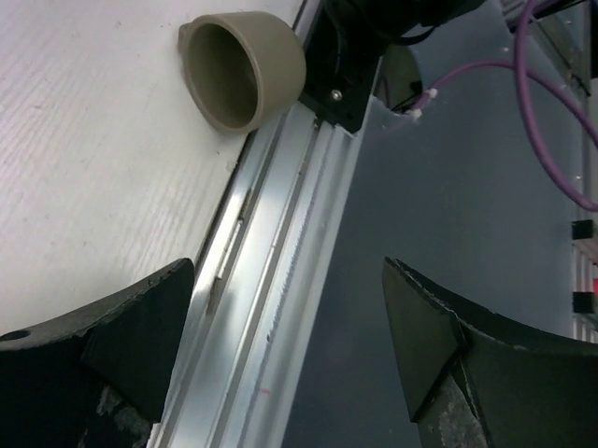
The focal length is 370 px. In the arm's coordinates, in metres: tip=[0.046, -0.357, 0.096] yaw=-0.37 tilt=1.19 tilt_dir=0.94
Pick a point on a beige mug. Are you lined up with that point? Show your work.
Beige mug: pixel (234, 78)
Going straight down, the gripper lands at: (207, 300)
Offset right in the image: about 0.002 m
Offset up in the image: about 0.148 m
Image right, in the arm's axes = (cos(yaw), sin(yaw)) = (cos(-0.37), sin(-0.37)) = (0.932, -0.362)
Image up, in the arm's axes = (-sin(yaw), cos(yaw)) = (0.362, 0.932)
Move = offset right * image right + offset up * image up = 0.002 * (0.932, -0.362) + 0.148 * (0.362, 0.932) = (0.055, 0.137) m
Target = tip + move = (0.046, -0.357) + (0.055, 0.137) = (0.101, -0.220) m
Distance to move = sqrt(0.055^2 + 0.137^2) = 0.148 m
Lined up (within 0.02 m)? 0.148 >= 0.02, so no
